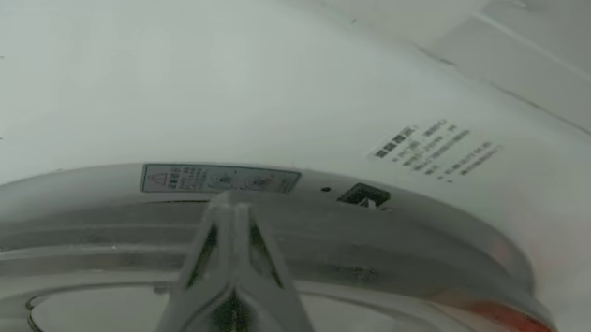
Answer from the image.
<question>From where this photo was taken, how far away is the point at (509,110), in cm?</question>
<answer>The camera is 20.3 centimetres from the point at (509,110).</answer>
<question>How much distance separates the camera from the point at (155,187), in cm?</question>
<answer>I'd say 21.3 centimetres.</answer>
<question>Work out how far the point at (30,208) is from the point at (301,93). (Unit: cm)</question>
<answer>Around 13.8 centimetres.</answer>
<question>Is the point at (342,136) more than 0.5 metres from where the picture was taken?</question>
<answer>no</answer>
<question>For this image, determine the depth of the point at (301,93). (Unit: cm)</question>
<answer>Approximately 17.9 centimetres.</answer>
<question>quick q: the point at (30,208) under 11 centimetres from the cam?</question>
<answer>no</answer>
